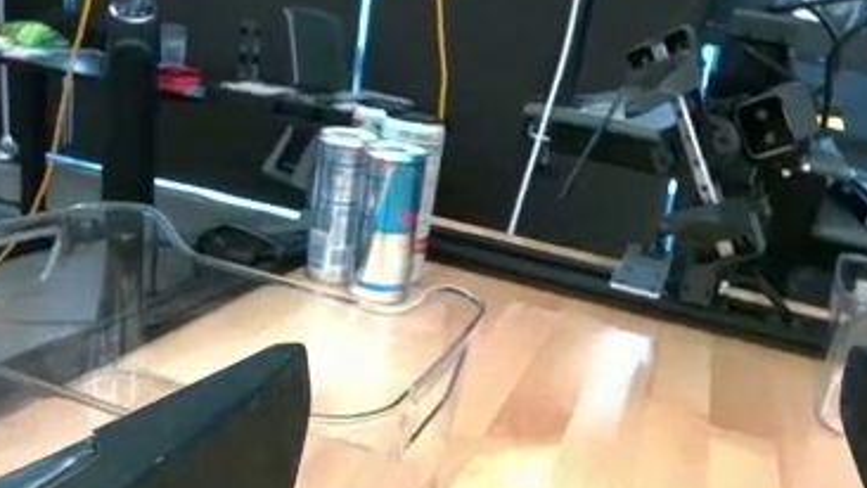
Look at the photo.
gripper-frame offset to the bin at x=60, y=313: Left: 0.253m; down: 0.127m; forward: 0.297m
